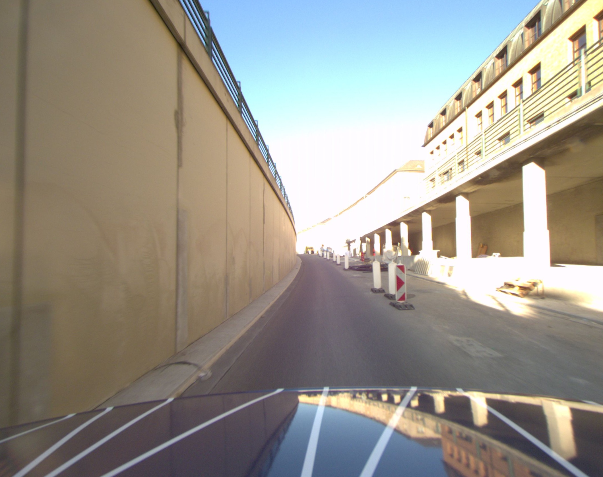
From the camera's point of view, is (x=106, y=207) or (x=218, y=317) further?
(x=218, y=317)

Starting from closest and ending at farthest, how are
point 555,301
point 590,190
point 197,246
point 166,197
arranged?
point 166,197 < point 197,246 < point 555,301 < point 590,190

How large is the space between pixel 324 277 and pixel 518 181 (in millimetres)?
11171

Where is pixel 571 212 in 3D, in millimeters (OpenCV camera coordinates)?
(12311, -1187, 10726)

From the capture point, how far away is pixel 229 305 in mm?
6210

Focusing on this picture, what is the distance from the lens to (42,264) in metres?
2.30

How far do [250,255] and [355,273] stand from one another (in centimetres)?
1191

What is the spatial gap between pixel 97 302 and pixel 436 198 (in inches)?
566

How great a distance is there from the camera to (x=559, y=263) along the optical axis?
11.2 meters

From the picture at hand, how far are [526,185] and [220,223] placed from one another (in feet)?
30.5

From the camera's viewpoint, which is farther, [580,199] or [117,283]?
[580,199]

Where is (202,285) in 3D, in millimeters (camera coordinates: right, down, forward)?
(-1782, 876, 4923)

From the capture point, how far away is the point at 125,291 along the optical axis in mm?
3105

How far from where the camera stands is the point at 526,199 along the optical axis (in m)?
7.74

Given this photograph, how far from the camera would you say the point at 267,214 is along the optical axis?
1096 cm

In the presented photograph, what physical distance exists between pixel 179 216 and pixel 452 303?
25.2ft

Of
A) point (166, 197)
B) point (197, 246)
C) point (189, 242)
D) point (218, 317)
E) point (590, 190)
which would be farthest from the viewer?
point (590, 190)

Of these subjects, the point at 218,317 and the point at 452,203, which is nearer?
the point at 218,317

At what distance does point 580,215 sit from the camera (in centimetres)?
1032

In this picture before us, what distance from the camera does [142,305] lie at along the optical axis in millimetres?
3357

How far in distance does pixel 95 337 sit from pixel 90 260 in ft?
2.48

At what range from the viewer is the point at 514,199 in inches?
504

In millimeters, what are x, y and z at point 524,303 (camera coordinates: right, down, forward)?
(6558, 1907, 6839)
